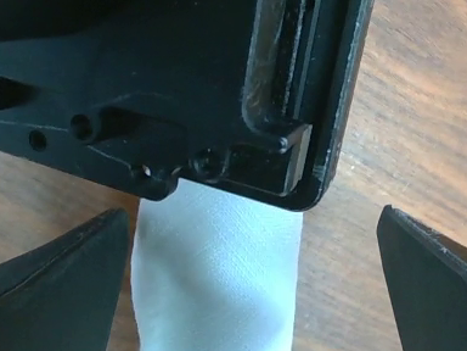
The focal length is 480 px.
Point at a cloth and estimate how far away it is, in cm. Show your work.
Pixel: (215, 254)
Endpoints: (135, 311), (292, 324)
Apparent size = sqrt((292 - 135)**2 + (324 - 311)**2) = 158 px
Physical size ~ 5.9 cm
Distance = focal length * physical size / apparent size = 480 * 5.9 / 158 = 17.9 cm
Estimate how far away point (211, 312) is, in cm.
16.9
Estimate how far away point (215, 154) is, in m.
0.064
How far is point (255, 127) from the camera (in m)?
0.062
